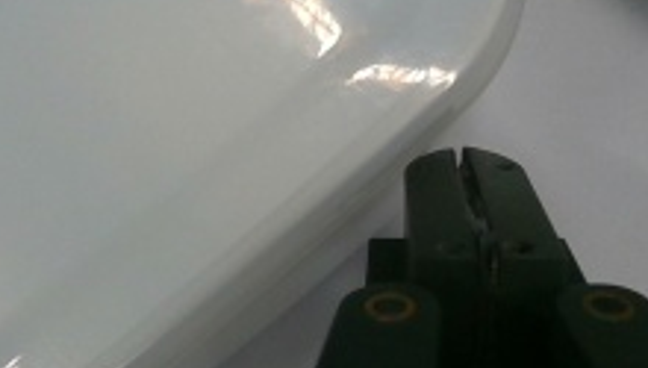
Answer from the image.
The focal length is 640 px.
Q: Using depth, how far is the surface at <378, 269> from the surface at <460, 122>?
a. 0.057 metres
b. 0.031 metres
A: a
Q: As seen in the photo, which lies farther from the camera: the surface at <378, 269> or the surface at <25, 313>?
a. the surface at <25, 313>
b. the surface at <378, 269>
A: a
Q: For this image, determine the depth of the surface at <189, 178>.
a. 0.065 metres
b. 0.140 metres
c. 0.206 metres
d. 0.095 metres
A: b
